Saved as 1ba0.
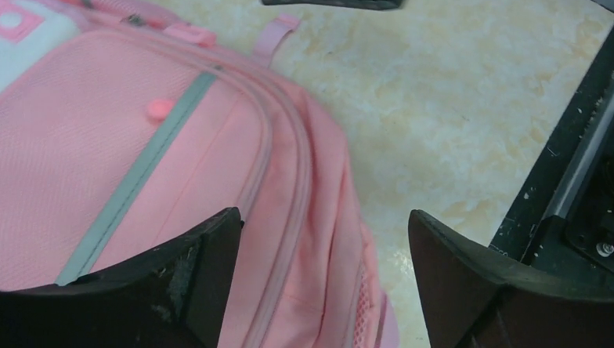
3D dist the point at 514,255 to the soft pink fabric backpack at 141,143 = 32.7 cm
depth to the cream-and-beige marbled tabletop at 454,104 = 36.3 cm
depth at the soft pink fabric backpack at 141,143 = 18.6 cm
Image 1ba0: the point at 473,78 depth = 37.7 cm
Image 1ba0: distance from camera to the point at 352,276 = 19.8 cm
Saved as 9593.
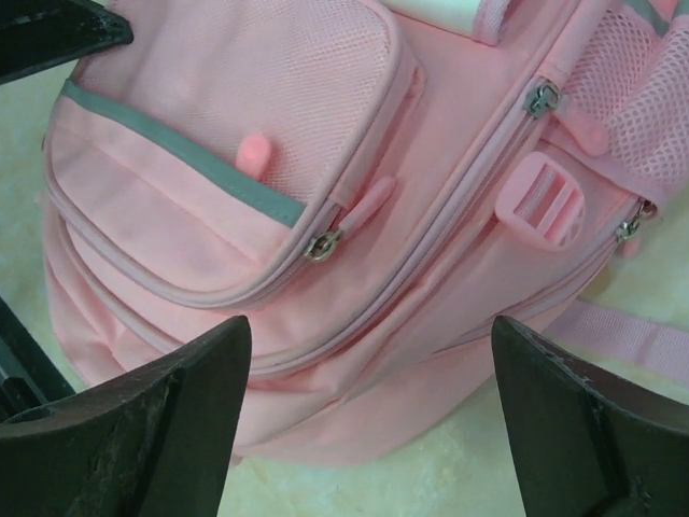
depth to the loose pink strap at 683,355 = 21.6 cm
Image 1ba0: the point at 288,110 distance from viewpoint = 21.9 cm
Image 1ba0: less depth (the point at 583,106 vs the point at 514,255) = the point at 514,255
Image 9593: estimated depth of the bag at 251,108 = 20.7 cm
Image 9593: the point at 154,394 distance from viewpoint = 8.9 cm
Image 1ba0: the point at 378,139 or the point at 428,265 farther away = the point at 378,139
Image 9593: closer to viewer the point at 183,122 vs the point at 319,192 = the point at 319,192
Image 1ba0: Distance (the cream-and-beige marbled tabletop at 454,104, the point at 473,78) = 4.6 cm
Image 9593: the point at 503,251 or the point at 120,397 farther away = the point at 503,251
